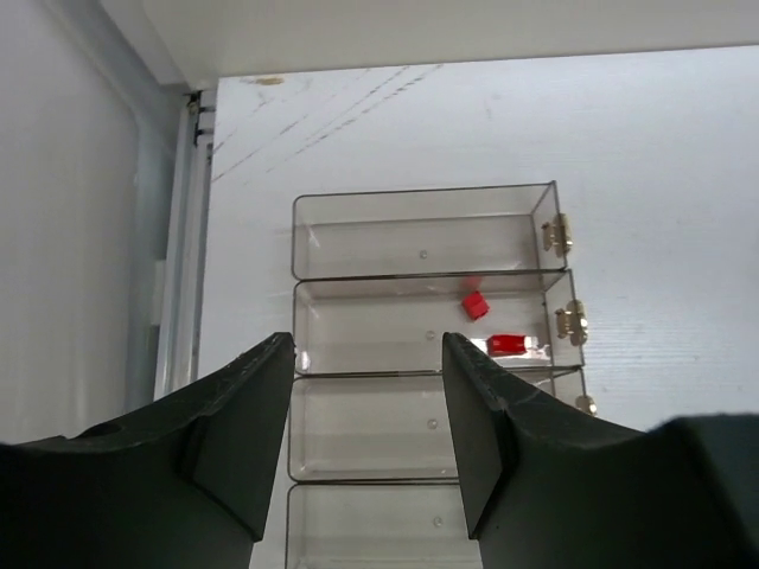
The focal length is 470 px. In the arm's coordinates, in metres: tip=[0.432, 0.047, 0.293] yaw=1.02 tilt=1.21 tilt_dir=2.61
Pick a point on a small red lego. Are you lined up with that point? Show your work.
Small red lego: at (476, 307)
Where the gripper would land, going straight down: (391, 407)
Error right in the image ≈ 0.077 m
Error up in the image ≈ 0.086 m
Image right, in the arm's axes = (cos(yaw), sin(yaw)) = (cos(1.02), sin(1.02)) = (0.523, 0.852)
Image up, in the arm's axes = (-sin(yaw), cos(yaw)) = (-0.852, 0.523)
Move = error right × image right + error up × image up = 0.077 × (0.523, 0.852) + 0.086 × (-0.852, 0.523) = (-0.033, 0.111) m
Goal = tip + move = (0.432, 0.047) + (-0.033, 0.111) = (0.399, 0.158) m
Distance to move = √((-0.033)² + 0.111²) = 0.116 m
Lined up (within 0.02 m)? 0.116 ≥ 0.02, so no
